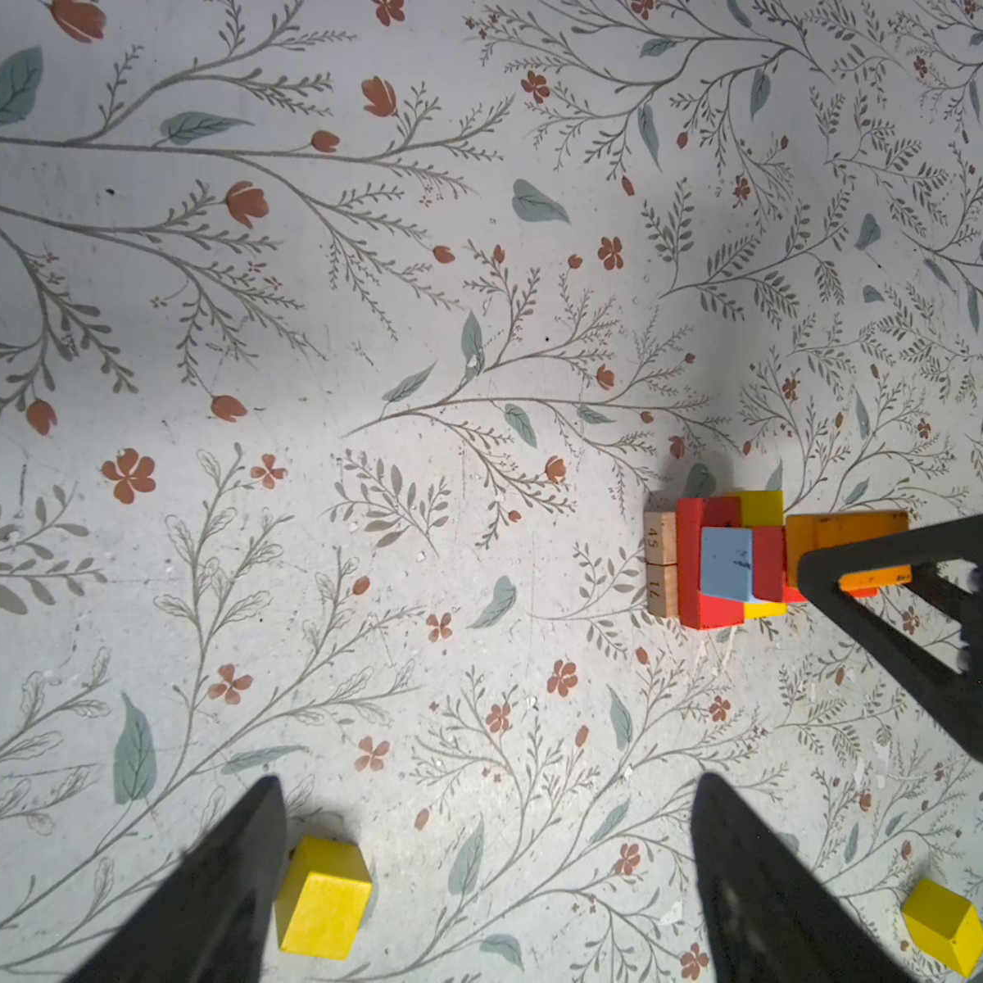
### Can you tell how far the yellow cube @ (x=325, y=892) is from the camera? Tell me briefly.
I'd say 0.195 meters.

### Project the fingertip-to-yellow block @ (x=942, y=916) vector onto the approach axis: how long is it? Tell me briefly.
It's 0.137 meters.

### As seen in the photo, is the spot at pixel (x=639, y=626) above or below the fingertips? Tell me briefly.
In the photo, the spot at pixel (x=639, y=626) is above the fingertips.

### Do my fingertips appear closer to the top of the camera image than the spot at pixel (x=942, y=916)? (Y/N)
Y.

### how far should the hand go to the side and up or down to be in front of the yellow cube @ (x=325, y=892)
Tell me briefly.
Jog 0.056 meters left and 0.117 meters down.

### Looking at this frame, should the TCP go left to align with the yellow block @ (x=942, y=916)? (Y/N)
N

